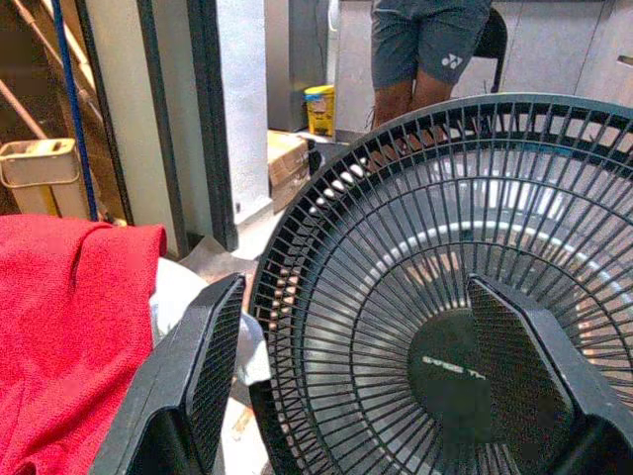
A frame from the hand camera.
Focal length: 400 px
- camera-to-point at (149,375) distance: 2.9 inches
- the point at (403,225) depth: 10.0 inches
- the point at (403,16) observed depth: 42.6 inches
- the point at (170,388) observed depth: 2.7 inches
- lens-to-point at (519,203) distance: 8.4 inches
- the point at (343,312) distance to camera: 10.9 inches
